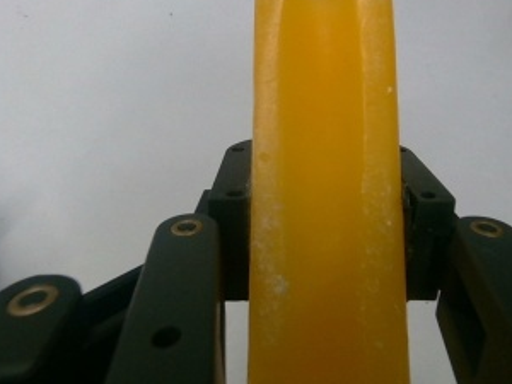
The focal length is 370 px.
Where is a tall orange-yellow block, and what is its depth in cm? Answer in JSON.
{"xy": [328, 330], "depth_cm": 7.4}
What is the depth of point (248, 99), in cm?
23.5
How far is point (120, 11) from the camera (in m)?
0.255
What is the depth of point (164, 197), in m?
0.218
